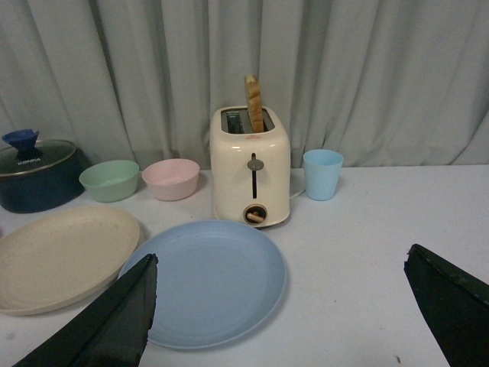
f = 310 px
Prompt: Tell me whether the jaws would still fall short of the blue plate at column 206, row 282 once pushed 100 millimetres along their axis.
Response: Yes.

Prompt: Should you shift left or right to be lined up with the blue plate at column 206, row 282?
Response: Looks like left.

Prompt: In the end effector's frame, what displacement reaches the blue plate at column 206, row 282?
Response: It's 62 millimetres to the left, 258 millimetres down and 225 millimetres forward in the gripper's frame.

